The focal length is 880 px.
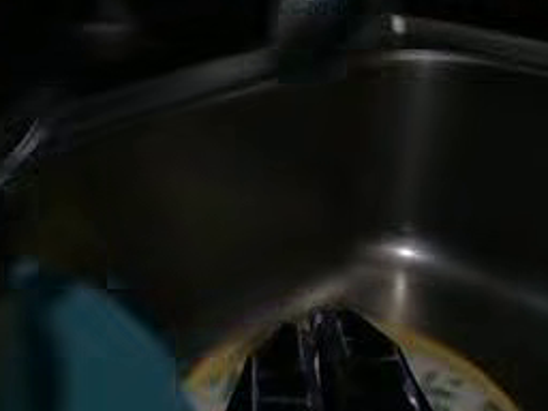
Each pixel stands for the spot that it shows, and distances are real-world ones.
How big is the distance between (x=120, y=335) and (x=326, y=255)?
329 millimetres

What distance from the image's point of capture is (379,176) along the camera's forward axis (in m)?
0.578

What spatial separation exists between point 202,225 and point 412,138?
16.6 centimetres

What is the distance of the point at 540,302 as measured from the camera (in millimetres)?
547

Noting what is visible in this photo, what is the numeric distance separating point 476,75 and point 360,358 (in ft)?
1.535

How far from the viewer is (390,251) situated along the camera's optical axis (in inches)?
23.57

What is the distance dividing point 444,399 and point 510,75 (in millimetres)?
212

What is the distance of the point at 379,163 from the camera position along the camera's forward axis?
0.575m

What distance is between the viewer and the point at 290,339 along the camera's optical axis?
0.098 m

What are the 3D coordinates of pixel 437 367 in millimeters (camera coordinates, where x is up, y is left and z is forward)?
(-80, -81, 427)

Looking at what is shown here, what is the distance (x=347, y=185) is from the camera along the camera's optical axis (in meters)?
0.561

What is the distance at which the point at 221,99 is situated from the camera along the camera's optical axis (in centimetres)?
47.1

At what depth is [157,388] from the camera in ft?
0.730

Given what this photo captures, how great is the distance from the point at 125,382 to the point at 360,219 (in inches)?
14.40

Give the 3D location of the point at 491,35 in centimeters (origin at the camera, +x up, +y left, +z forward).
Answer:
(10.1, -12.9, 52.6)

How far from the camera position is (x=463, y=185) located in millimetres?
566

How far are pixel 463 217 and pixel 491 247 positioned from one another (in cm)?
2.7

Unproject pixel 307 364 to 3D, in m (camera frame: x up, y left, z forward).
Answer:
(-0.017, -0.004, 0.092)
